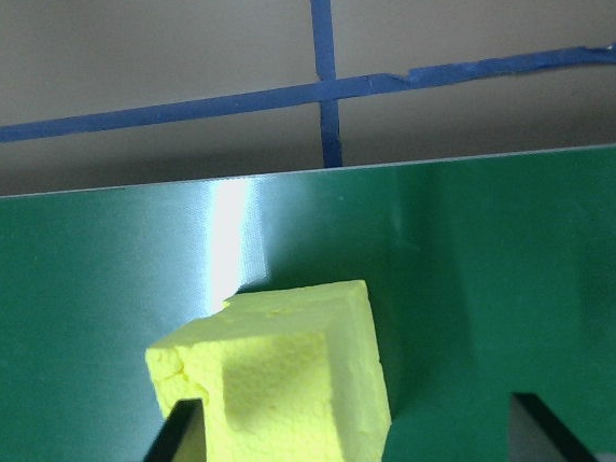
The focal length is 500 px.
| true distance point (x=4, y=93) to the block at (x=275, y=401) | 27.9 centimeters |
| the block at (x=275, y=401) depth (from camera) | 15.4 centimeters |
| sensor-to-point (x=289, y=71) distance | 26.2 centimeters |
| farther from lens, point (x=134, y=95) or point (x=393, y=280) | point (x=134, y=95) |
